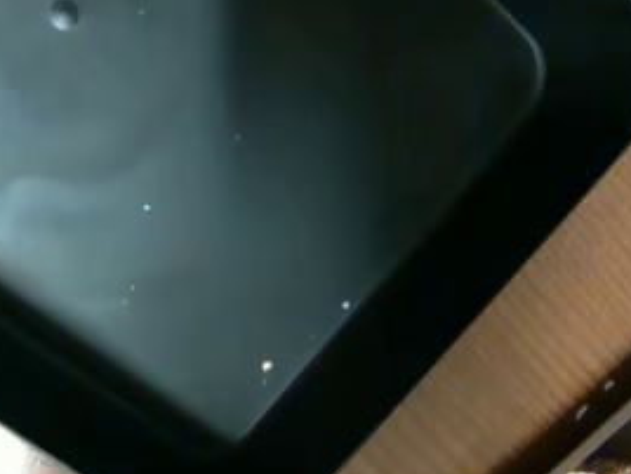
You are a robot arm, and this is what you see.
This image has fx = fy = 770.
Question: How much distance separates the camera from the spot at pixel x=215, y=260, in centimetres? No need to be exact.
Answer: Its depth is about 23 centimetres.

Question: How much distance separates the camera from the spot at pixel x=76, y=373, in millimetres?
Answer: 230 millimetres or so.

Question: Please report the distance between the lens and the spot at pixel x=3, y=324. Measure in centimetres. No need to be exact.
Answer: 22 centimetres from the camera.

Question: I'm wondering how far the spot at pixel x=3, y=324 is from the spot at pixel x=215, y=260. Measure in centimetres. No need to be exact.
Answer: Close to 7 centimetres.

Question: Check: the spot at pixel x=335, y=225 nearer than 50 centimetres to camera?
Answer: yes

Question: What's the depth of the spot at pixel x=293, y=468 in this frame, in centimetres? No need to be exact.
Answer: About 23 centimetres from the camera.

